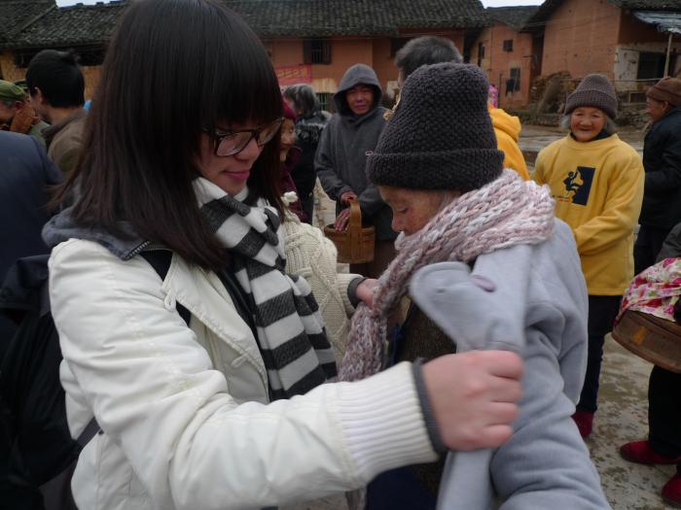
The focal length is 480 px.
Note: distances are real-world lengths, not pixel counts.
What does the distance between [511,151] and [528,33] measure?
29084mm

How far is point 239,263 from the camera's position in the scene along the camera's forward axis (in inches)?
42.5

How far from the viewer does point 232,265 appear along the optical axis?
108 cm

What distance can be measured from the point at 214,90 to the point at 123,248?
345 mm

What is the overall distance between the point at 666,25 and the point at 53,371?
22.8m

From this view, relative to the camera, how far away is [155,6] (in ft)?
2.99

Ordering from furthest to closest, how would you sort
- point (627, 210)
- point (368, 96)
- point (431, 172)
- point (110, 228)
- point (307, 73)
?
point (307, 73)
point (368, 96)
point (627, 210)
point (431, 172)
point (110, 228)

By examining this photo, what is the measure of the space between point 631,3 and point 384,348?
23.3 meters

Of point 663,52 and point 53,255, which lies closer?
point 53,255

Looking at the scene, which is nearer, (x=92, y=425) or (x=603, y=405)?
(x=92, y=425)

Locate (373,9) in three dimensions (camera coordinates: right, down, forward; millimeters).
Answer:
(1385, -10463, 20219)

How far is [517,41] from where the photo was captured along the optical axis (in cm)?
2766

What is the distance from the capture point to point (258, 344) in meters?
1.08

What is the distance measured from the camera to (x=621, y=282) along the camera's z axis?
259cm

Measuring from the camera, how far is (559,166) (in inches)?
109

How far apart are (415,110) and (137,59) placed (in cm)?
56

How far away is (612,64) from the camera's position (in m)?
19.8

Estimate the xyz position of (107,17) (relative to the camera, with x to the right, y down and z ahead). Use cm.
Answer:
(-1014, -1033, 2070)

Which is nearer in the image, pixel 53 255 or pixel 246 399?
pixel 53 255

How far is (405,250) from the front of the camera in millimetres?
1013

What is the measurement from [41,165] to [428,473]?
218 cm

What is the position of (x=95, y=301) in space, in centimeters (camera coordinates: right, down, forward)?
(-40, 8, 78)

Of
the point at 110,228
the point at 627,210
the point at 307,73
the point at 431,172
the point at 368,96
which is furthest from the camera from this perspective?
the point at 307,73
